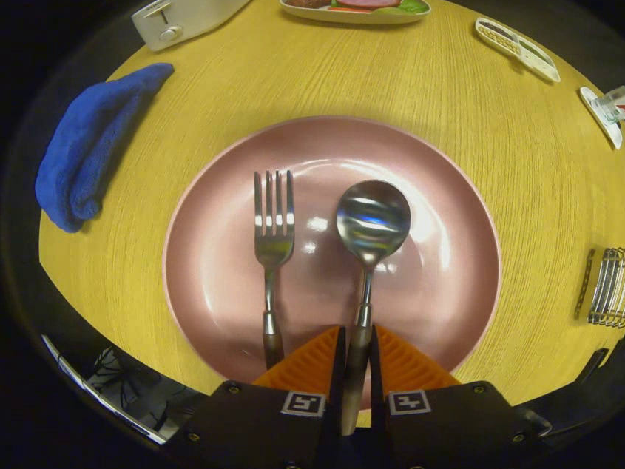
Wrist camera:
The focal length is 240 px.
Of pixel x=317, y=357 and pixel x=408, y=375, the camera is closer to pixel x=408, y=375.
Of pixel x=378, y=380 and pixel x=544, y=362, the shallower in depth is pixel x=378, y=380.
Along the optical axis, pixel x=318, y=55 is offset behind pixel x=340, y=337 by 47mm.
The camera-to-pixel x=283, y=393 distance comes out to 70mm.
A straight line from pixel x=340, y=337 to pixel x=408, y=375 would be 51mm long.
